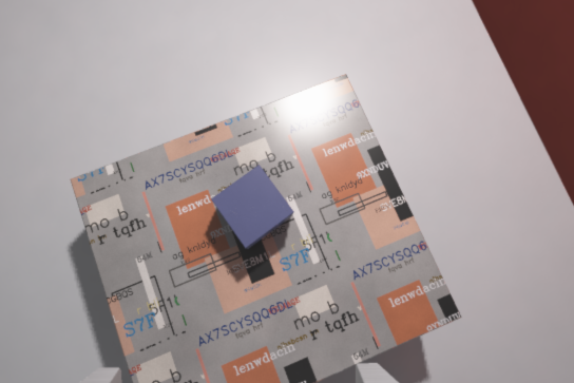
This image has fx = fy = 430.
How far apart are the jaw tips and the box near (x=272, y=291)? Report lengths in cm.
About 16.3cm

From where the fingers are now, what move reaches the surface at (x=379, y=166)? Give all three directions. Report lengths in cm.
8.7cm to the right, 4.1cm up, 18.4cm forward

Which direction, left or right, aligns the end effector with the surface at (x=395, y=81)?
Right

